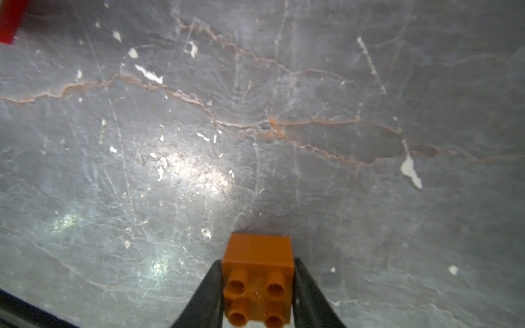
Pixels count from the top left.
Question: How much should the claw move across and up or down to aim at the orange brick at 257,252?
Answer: Left by 1 millimetre and up by 15 millimetres

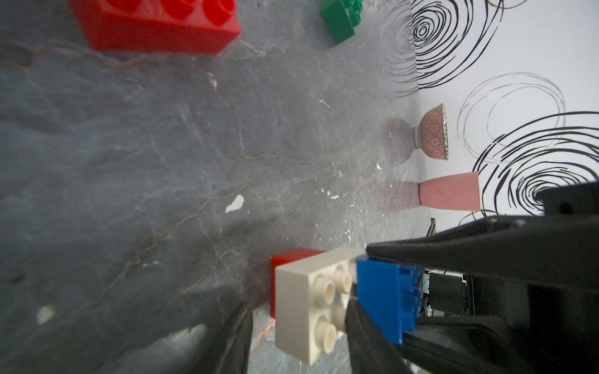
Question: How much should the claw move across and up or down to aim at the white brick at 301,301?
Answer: Right by 2 millimetres and up by 15 millimetres

